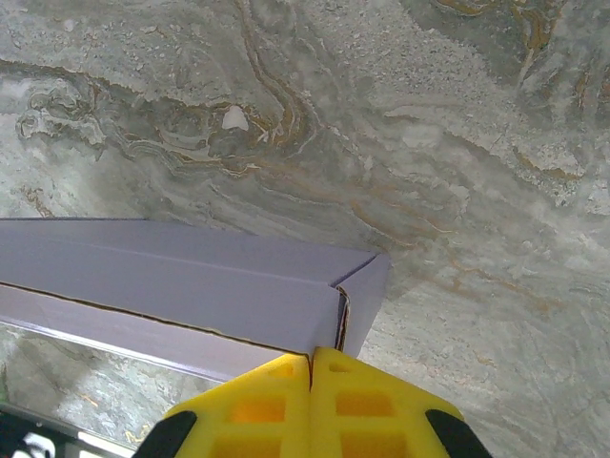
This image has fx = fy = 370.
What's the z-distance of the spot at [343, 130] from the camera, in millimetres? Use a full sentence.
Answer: The spot at [343, 130] lies at roughly 252 millimetres from the camera.
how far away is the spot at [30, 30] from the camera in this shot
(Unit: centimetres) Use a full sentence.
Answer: From where the picture was taken, the spot at [30, 30] is about 33 centimetres away.
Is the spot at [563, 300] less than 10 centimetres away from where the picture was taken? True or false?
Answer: False
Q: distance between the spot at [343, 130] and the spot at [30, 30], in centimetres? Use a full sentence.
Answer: The real-world distance between the spot at [343, 130] and the spot at [30, 30] is approximately 30 centimetres.
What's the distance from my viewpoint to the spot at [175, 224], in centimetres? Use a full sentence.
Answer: The spot at [175, 224] sits 29 centimetres from the camera.
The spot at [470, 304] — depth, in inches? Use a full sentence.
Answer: The distance from the camera to the spot at [470, 304] is 9 inches.
